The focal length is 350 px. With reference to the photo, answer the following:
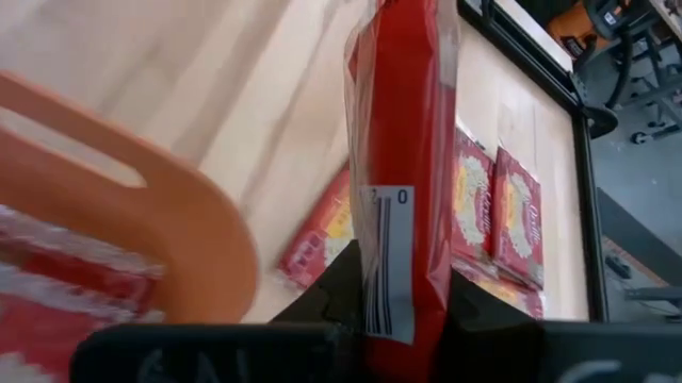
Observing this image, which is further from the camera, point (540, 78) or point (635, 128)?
point (635, 128)

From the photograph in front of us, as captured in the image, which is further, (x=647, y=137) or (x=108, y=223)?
(x=647, y=137)

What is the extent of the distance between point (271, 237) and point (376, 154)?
22.0cm

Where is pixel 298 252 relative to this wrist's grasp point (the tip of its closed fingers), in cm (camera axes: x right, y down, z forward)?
(-4.4, 2.7, 15.5)

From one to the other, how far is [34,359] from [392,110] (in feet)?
0.64

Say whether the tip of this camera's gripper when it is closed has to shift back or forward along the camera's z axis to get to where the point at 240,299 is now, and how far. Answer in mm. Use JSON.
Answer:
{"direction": "forward", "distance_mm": 33}

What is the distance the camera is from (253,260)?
14.0 centimetres

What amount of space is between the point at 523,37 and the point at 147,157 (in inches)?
25.95

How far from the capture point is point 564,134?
60.7 centimetres

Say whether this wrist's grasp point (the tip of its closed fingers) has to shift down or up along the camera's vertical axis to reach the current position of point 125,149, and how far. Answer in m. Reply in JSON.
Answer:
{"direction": "up", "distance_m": 0.035}

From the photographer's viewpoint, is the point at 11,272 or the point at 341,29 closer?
the point at 11,272

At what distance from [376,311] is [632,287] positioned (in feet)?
10.15

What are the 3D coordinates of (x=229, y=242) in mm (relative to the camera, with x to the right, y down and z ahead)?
(-48, 21, 145)

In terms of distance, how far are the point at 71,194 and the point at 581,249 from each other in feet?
2.03

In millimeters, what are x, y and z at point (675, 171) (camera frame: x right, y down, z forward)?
(3447, -225, 3530)

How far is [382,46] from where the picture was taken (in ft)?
0.21

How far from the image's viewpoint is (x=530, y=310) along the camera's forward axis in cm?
38.9

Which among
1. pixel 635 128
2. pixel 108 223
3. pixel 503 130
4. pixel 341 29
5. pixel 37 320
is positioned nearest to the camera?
pixel 37 320

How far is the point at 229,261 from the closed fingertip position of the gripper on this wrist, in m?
0.07

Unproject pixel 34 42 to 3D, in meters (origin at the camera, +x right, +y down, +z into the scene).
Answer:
(-0.204, -0.101, 0.227)

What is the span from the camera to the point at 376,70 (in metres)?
0.07

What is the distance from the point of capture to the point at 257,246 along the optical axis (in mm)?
262

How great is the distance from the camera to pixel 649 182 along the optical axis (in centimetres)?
310.4

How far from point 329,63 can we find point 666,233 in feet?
12.62

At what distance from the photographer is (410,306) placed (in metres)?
0.06

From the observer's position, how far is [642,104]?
316.0 centimetres

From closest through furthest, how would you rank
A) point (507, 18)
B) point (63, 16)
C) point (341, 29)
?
point (63, 16) < point (341, 29) < point (507, 18)
